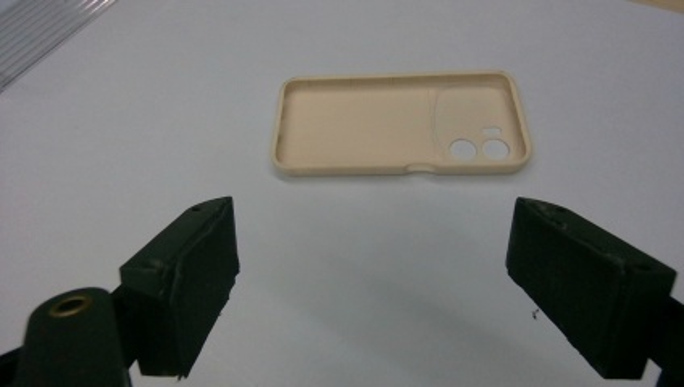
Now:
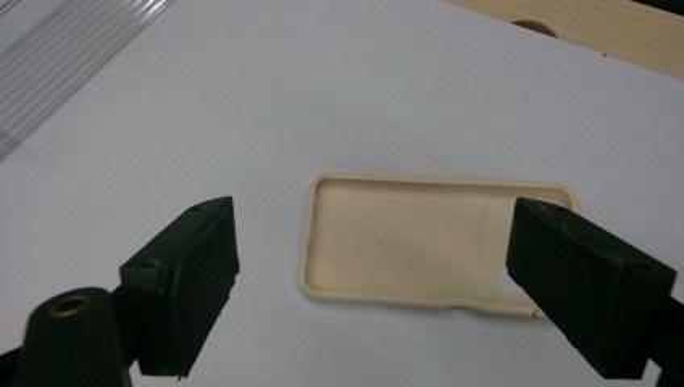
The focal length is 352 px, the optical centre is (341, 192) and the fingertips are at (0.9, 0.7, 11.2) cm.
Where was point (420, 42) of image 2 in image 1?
out of view
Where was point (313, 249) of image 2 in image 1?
[283, 139]
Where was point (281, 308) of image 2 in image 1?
[255, 185]
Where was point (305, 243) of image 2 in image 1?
[276, 132]
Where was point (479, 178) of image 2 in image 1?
[431, 73]
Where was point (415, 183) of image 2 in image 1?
[374, 80]
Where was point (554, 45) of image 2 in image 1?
out of view
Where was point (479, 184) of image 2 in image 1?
[431, 77]
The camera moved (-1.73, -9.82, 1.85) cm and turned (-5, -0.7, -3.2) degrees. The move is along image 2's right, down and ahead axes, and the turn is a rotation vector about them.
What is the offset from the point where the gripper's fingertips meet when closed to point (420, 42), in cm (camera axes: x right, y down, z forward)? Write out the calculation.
Same point in image 1: out of view, so can't triangulate
Depth ≈ 28.1 cm
Right of the camera = (x - centre x) * depth / focal length = (420 - 341) * 28.1 / 352 = 6.3 cm
Down from the camera = (y - centre y) * depth / focal length = (42 - 192) * 28.1 / 352 = -12.0 cm
Offset = (right, down, depth) - fingertips = (6.3, -12.0, 28.1) - (0.9, 0.7, 11.2) = (5.4, -12.7, 16.9) cm
If I closed now, would that point be between the fingertips? no
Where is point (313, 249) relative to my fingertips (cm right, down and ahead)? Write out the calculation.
Same point in image 1: (283, 139)
Lens distortion: small
Without the rotation = (283, 139) rotated by (5, 0.7, 3.2) degrees = (290, 104)
Shift in y = 104 - 249 = -145 px
Pixels from centre = 104 - 192 = -88 px
Depth = (focal length * move down - pixels from centre * move ahead) / shift = (352 * (-9.82) - (-88) * 1.85) / (-145) = (-3456.64 - (-162.8)) / (-145) = -3293.84 / (-145) = 22.7 cm
Right of the camera = (x - centre x) * depth / focal length = (313 - 341) * 22.7 / 352 = -1.8 cm
Down from the camera = (y - centre y) * depth / focal length = (249 - 192) * 22.7 / 352 = 3.7 cm
Offset = (right, down, depth) - fingertips = (-1.8, 3.7, 22.7) - (0.9, 0.7, 11.2) = (-2.7, 3.0, 11.5) cm
If I closed now, would that point be between the fingertips? no
